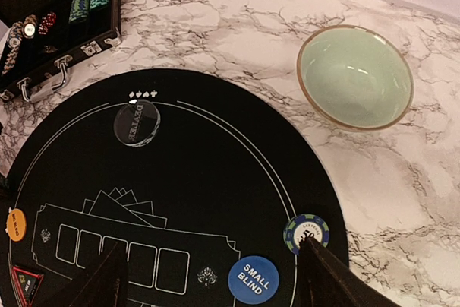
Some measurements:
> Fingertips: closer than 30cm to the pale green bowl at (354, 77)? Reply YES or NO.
YES
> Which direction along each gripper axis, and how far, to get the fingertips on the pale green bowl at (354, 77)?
15.5cm to the right, then 2.2cm up, then 18.5cm forward
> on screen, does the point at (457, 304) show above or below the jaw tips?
below
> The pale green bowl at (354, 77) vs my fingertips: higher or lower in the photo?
higher
